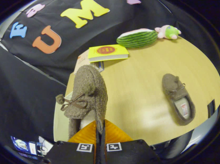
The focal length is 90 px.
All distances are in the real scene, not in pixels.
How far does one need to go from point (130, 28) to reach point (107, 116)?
2.731 feet

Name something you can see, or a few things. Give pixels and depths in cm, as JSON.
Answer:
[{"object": "watermelon-slice plush", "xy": [137, 38], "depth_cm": 45.4}, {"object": "wooden table", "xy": [139, 89], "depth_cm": 37.5}, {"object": "yellow book", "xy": [108, 52], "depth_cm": 53.5}]

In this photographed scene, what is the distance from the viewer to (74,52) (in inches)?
30.73

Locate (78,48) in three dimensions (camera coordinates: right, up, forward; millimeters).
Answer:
(-292, 390, 748)

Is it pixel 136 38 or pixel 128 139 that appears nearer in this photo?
pixel 128 139

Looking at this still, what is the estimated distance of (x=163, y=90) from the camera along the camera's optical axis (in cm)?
30.5

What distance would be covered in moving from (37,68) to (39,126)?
867mm

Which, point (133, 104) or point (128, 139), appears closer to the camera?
point (128, 139)

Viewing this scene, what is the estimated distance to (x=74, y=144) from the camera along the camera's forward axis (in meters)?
0.06

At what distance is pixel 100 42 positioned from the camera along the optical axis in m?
0.73

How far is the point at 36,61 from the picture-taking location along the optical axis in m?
0.74

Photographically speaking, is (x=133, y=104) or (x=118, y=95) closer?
(x=133, y=104)

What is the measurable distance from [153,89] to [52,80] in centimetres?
114.9

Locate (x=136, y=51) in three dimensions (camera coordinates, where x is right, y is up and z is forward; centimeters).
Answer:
(17.7, 23.6, 52.5)

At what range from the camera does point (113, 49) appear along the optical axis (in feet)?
1.84

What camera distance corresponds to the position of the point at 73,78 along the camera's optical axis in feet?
2.61

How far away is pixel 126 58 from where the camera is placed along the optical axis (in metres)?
0.53

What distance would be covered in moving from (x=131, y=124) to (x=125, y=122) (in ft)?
0.10
